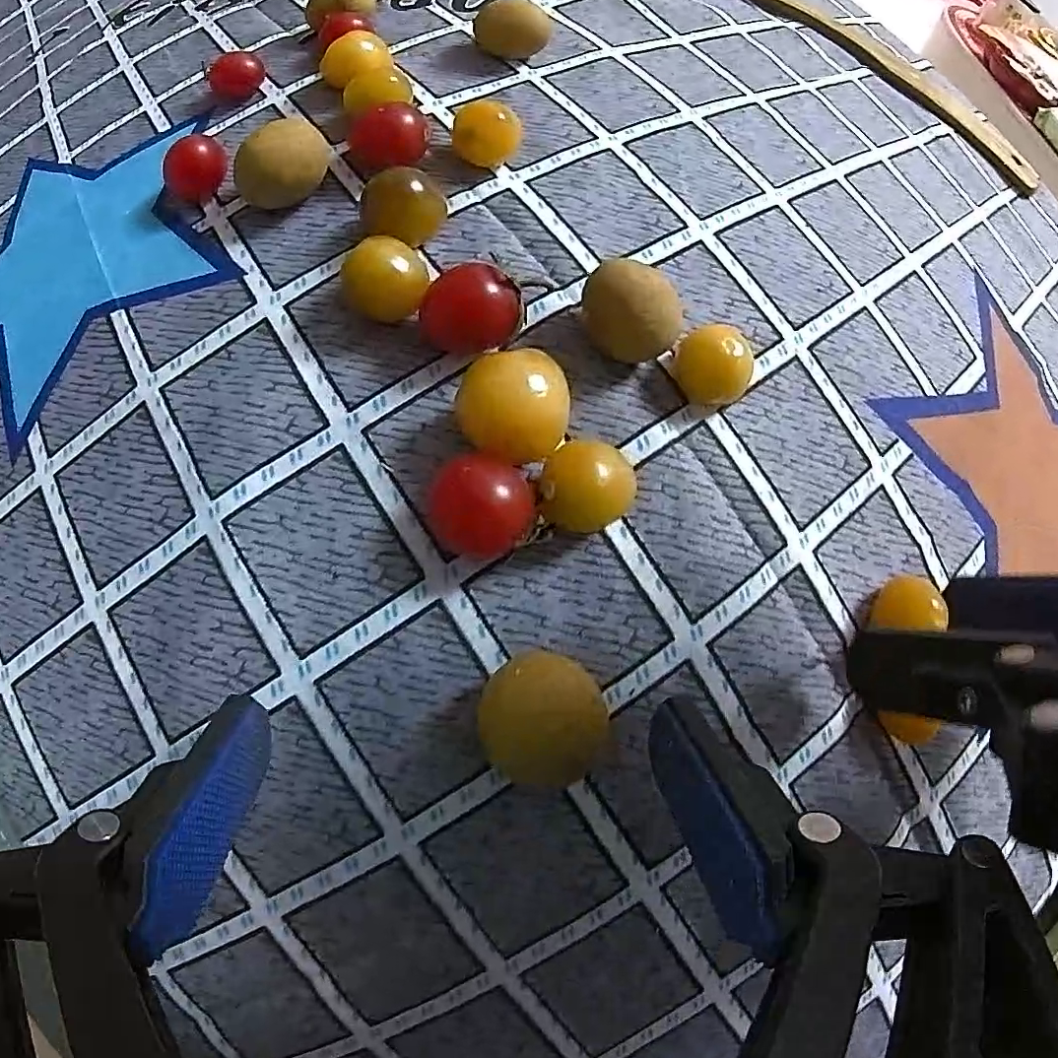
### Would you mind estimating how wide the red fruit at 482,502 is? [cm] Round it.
2

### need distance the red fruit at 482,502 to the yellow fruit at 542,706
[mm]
41

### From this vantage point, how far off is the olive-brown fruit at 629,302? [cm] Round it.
12

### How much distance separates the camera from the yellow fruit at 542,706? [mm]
109

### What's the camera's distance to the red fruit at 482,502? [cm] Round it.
12

